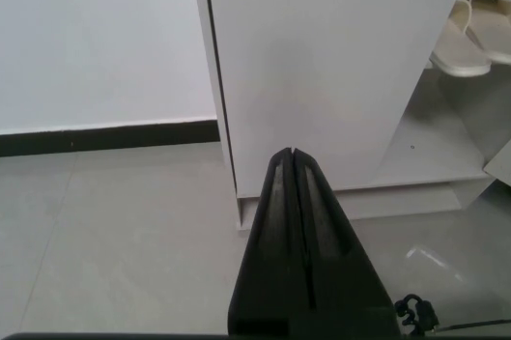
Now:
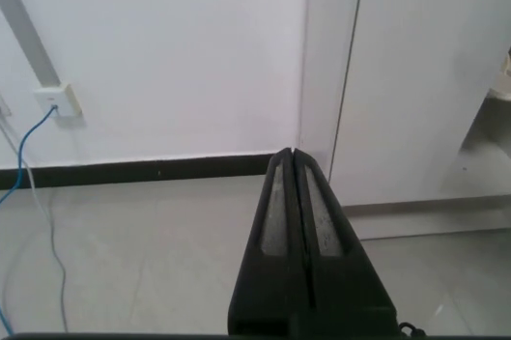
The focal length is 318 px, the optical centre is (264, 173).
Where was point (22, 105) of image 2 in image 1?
out of view
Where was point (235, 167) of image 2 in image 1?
[158, 137]
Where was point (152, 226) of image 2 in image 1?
[60, 208]
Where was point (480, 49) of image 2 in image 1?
[406, 11]
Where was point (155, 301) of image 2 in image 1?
[53, 297]
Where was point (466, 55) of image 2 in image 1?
[386, 20]
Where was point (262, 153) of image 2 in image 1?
[187, 120]
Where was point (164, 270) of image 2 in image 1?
[68, 261]
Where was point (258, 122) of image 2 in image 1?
[175, 86]
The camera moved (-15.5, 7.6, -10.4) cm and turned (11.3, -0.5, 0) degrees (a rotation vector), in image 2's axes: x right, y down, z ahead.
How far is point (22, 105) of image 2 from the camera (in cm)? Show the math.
Same point in image 1: out of view, so can't triangulate
Estimated depth ≈ 67.7 cm
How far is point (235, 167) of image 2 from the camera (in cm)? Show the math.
Same point in image 1: (158, 137)
Lens distortion: small
Corrected for the turn = (158, 137) rotated by (-11.3, 0.5, 0) degrees = (161, 200)
Disparity in x = 161 − 235 = -74 px
Pixels from centre = 161 − 264 = -103 px
Depth = (focal length × move right − pixels from centre × move ahead) ÷ disparity = (318 × (-15.5) − (-103) × (-10.4)) ÷ (-74) = (-4929 − 1071.2) ÷ (-74) = -6000.2 ÷ (-74) = 81.1 cm
